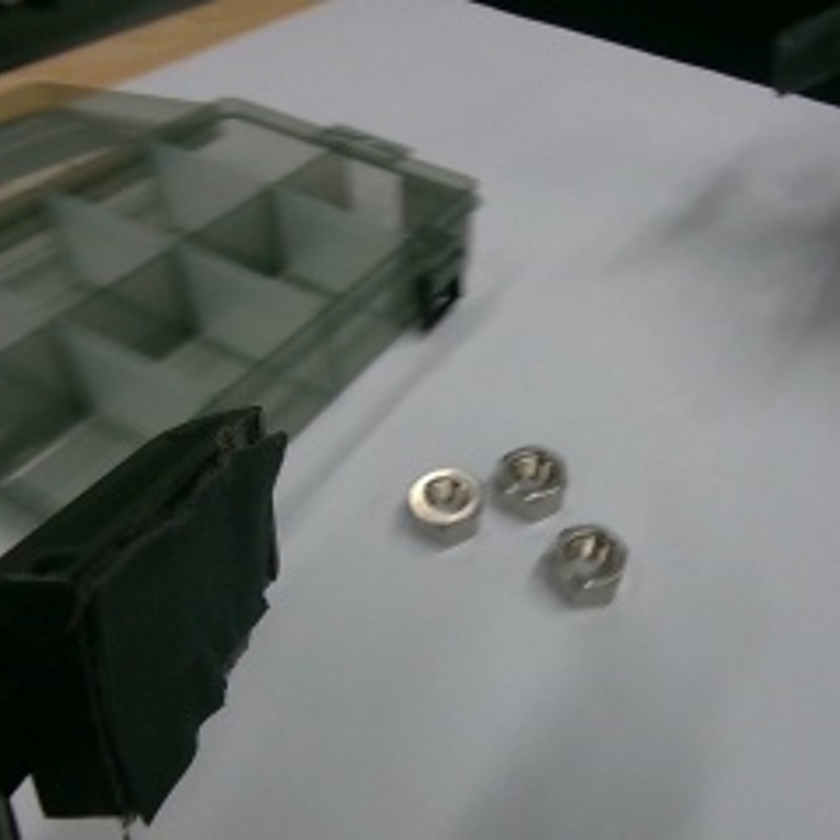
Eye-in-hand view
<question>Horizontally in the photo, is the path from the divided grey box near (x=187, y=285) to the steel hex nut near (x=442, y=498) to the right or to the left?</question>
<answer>right</answer>
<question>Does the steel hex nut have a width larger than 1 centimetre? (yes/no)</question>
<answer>Yes.</answer>
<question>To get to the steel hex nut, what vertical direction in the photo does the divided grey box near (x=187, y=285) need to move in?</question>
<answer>down</answer>
